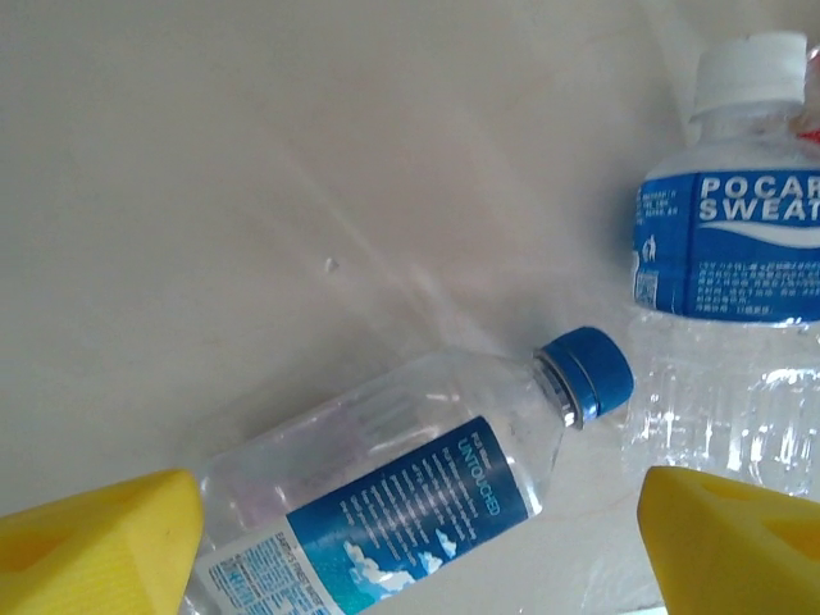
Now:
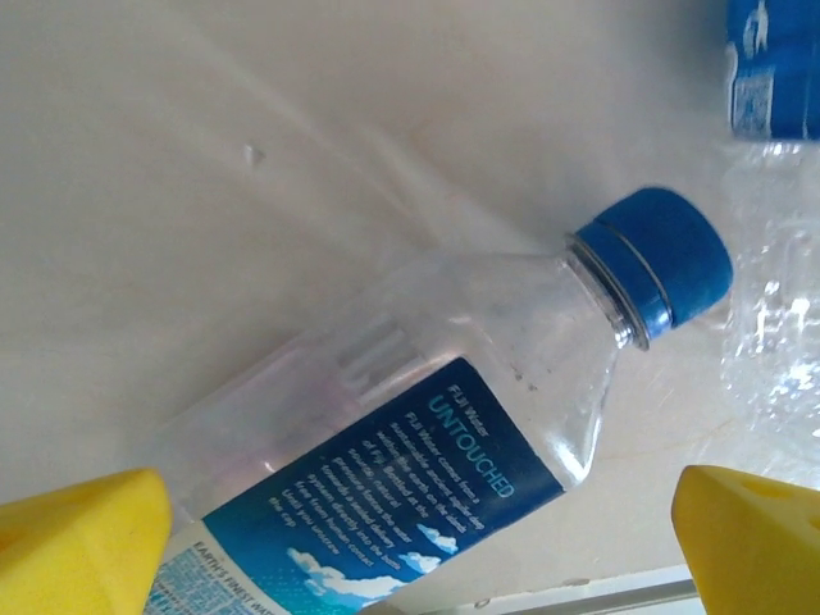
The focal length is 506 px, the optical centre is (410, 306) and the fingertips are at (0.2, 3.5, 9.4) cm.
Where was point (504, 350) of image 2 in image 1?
[504, 415]
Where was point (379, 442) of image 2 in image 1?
[422, 467]
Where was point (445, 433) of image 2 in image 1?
[465, 465]
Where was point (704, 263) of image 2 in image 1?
[618, 376]
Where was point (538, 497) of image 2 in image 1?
[512, 519]
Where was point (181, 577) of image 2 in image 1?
[259, 560]
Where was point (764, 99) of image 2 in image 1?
[652, 287]
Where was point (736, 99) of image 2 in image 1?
[637, 283]
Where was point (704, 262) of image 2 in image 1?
[618, 376]
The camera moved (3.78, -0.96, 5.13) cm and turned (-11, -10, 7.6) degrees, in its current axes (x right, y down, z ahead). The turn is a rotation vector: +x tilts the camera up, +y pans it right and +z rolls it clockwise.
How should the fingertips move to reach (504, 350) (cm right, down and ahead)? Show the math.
In image 1: (504, 415)
Lens distortion: small
Corrected for the turn = (504, 415) rotated by (11, 10, -7.6) degrees = (604, 300)
Disparity in x = 604 - 504 = 100 px
Pixels from centre = 604 - 410 = 194 px
Depth = (focal length * move right - pixels from centre * move ahead) / disparity = (506 * 3.78 - 194 * 5.13) / 100 = (1912.68 - 995.22) / 100 = 917.46 / 100 = 9.2 cm
Right of the camera = (x - centre x) * depth / focal length = (504 - 410) * 9.2 / 506 = 1.7 cm
Down from the camera = (y - centre y) * depth / focal length = (350 - 306) * 9.2 / 506 = 0.8 cm
From the fingertips = (right, down, depth) - fingertips = (1.7, 0.8, 9.2) - (0.2, 3.5, 9.4) = (1.5, -2.7, -0.2) cm
Would closing now pinch that exact spot? no
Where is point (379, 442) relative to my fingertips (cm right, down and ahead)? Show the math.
In image 1: (422, 467)
Lens distortion: small
Corrected for the turn = (422, 467) rotated by (11, 10, -7.6) degrees = (524, 359)
Disparity in x = 524 - 379 = 145 px
Pixels from centre = 524 - 410 = 114 px
Depth = (focal length * move right - pixels from centre * move ahead) / disparity = (506 * 3.78 - 114 * 5.13) / 145 = (1912.68 - 584.82) / 145 = 1327.86 / 145 = 9.2 cm
Right of the camera = (x - centre x) * depth / focal length = (379 - 410) * 9.2 / 506 = -0.6 cm
Down from the camera = (y - centre y) * depth / focal length = (442 - 306) * 9.2 / 506 = 2.5 cm
From the fingertips = (right, down, depth) - fingertips = (-0.6, 2.5, 9.2) - (0.2, 3.5, 9.4) = (-0.8, -1.0, -0.2) cm
Would closing now pinch that exact spot? maybe
